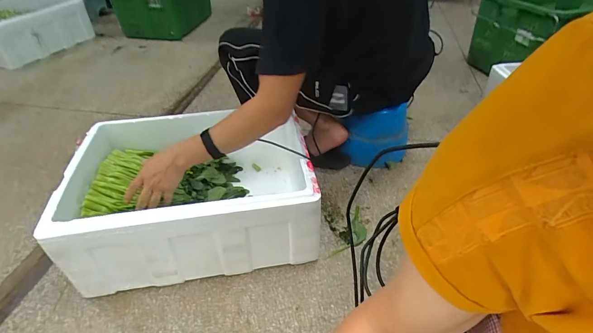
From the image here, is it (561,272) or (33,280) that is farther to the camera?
(33,280)

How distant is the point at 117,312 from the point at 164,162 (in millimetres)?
361

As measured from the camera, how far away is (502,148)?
0.536 feet

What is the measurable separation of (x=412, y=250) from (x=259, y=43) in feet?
2.528

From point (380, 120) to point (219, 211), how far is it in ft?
1.994

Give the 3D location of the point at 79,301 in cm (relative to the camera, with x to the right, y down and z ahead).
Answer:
(-51.2, 31.8, 80.2)

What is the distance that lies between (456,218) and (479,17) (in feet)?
5.923

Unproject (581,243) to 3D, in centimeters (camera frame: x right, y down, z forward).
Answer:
(12.1, 3.3, 14.5)

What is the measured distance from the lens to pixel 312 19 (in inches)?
29.48

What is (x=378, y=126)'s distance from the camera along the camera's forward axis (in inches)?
42.55

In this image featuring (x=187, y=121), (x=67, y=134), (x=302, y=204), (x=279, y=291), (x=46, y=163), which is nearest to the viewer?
(x=302, y=204)

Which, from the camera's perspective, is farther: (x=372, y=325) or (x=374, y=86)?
(x=374, y=86)

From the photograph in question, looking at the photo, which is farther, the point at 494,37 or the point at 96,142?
the point at 494,37

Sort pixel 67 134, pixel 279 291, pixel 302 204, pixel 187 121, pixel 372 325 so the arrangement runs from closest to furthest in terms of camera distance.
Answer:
1. pixel 372 325
2. pixel 302 204
3. pixel 279 291
4. pixel 187 121
5. pixel 67 134

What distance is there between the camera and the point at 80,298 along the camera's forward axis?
0.805 metres

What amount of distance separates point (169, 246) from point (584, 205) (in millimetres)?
741

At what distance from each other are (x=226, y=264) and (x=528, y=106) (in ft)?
2.482

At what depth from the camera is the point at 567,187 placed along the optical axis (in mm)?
144

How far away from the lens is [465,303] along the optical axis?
8.83 inches

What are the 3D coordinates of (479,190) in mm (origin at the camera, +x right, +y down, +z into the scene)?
(93, 12, 172)

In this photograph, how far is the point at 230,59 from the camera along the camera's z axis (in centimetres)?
98.6

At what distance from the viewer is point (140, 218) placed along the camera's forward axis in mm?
686

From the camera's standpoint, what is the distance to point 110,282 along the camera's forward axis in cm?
78.7
